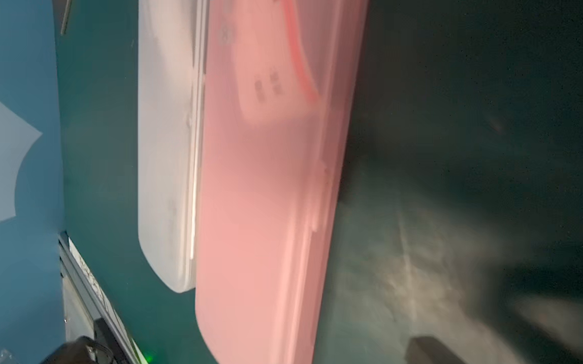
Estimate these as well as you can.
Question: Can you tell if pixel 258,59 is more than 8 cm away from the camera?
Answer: yes

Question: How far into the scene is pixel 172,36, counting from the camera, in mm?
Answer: 181 mm, roughly.

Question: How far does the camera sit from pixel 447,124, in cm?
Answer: Its depth is about 11.1 cm.

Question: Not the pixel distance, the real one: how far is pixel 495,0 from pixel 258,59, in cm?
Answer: Roughly 7.8 cm.

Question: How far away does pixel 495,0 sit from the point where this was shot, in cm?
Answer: It's about 9.8 cm away.

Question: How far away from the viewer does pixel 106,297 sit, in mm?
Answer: The depth is 377 mm.

